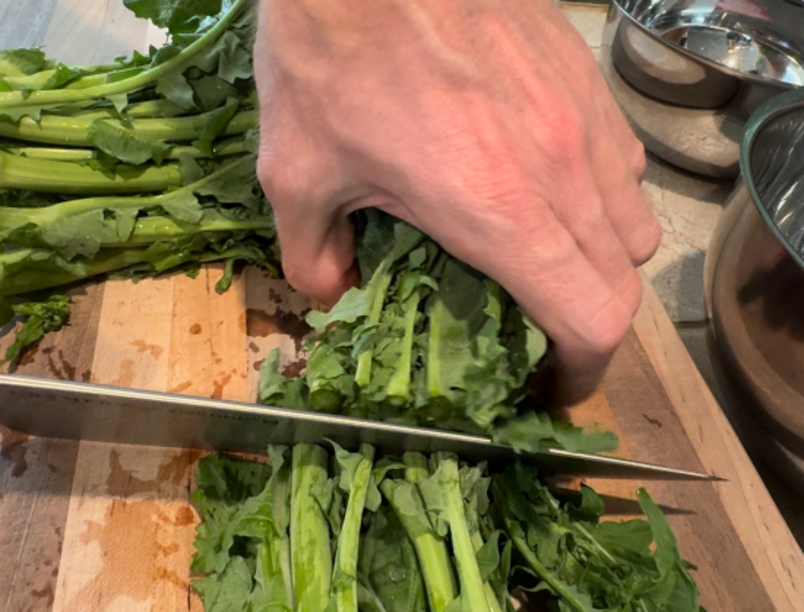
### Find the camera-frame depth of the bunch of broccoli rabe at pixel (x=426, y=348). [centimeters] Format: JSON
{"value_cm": 36.7}

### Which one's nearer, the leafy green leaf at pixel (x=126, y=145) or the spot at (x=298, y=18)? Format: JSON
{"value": "spot at (x=298, y=18)"}

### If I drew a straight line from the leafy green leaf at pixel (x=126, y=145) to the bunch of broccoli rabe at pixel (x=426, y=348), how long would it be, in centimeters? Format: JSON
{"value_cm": 19.5}

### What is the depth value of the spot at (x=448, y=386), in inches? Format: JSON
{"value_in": 13.9}

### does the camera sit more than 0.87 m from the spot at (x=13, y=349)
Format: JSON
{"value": false}

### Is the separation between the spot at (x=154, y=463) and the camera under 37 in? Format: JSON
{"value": true}

